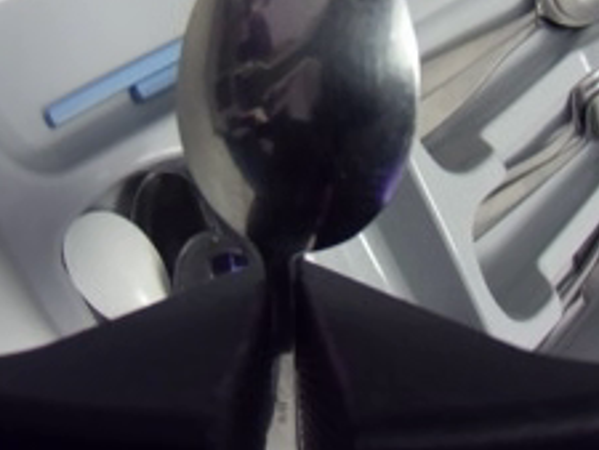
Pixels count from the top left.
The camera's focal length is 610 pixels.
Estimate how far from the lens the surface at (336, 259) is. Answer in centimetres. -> 21.9 centimetres.
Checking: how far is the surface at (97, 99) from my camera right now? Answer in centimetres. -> 18.4 centimetres.
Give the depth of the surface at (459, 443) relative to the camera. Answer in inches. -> 1.7 inches.
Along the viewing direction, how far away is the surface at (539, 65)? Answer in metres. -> 0.279 metres.
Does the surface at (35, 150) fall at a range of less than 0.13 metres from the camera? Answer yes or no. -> No.
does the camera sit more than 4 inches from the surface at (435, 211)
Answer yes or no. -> Yes.
